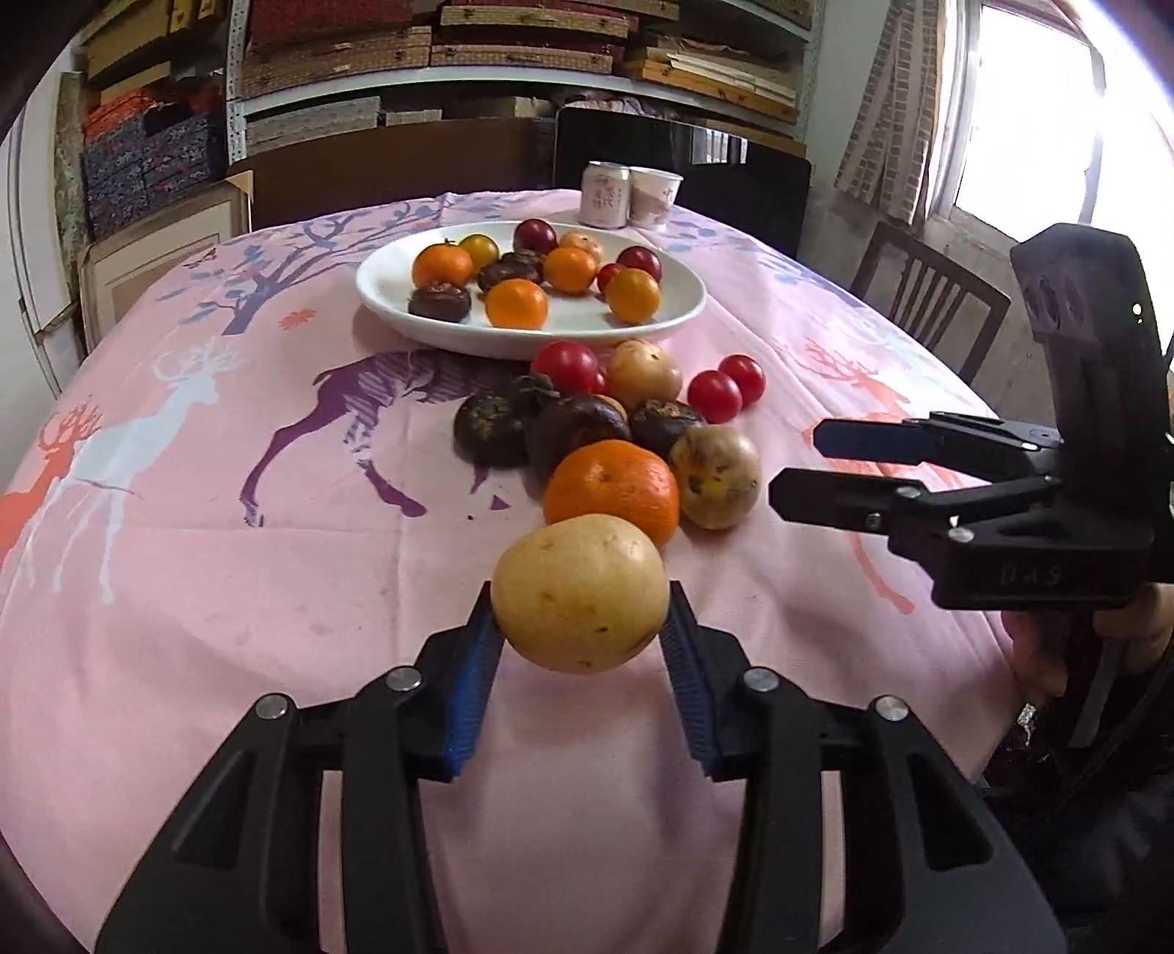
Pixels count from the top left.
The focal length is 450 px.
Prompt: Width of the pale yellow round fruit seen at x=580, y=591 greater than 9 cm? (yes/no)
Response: no

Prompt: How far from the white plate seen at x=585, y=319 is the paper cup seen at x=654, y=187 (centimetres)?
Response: 35.6 cm

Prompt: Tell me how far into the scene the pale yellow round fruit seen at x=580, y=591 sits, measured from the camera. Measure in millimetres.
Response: 92 mm

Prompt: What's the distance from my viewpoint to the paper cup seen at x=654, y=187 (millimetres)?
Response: 499 mm

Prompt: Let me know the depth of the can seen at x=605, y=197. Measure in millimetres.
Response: 499 mm

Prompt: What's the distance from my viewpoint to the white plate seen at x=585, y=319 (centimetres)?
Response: 29.8 cm

